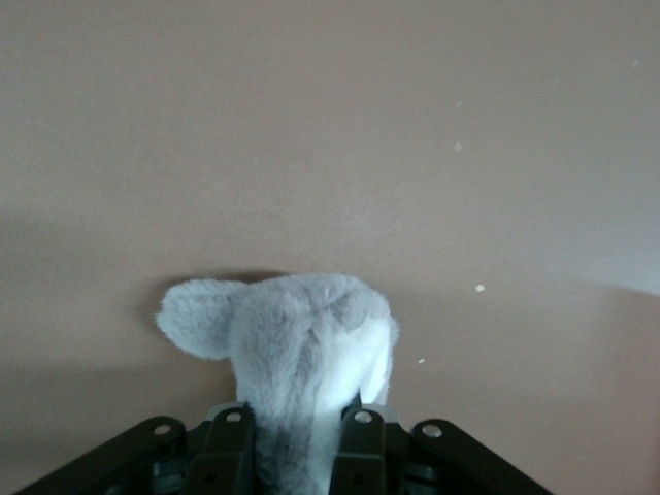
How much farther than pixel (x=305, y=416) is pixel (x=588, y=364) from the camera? Subtracting the depth of pixel (x=305, y=416) from that of pixel (x=588, y=364) gives 16.0 cm.
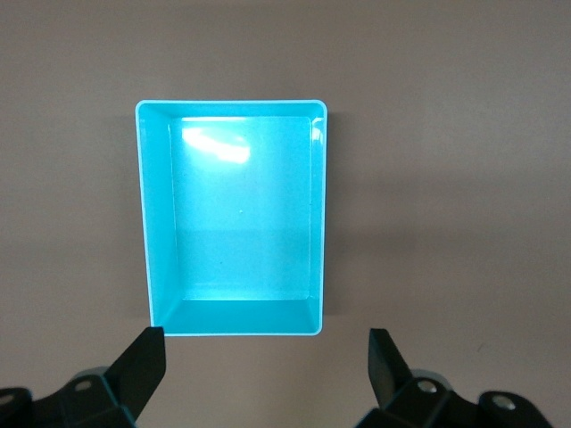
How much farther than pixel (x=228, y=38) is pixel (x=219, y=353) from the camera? Subtracting the depth of pixel (x=228, y=38) from that of pixel (x=219, y=353) gives 9.3 cm.
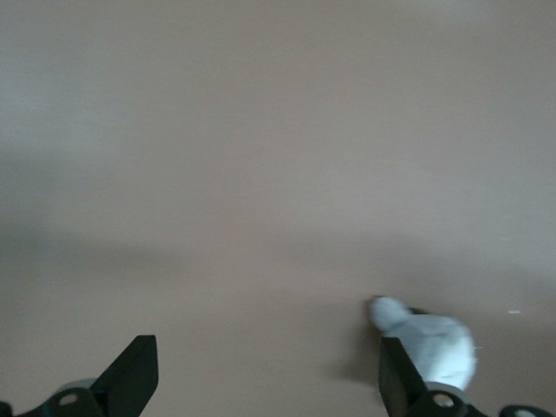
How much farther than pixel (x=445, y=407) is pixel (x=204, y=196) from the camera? Subtracting the depth of pixel (x=445, y=407) from that of pixel (x=204, y=196) gives 24.8 cm.
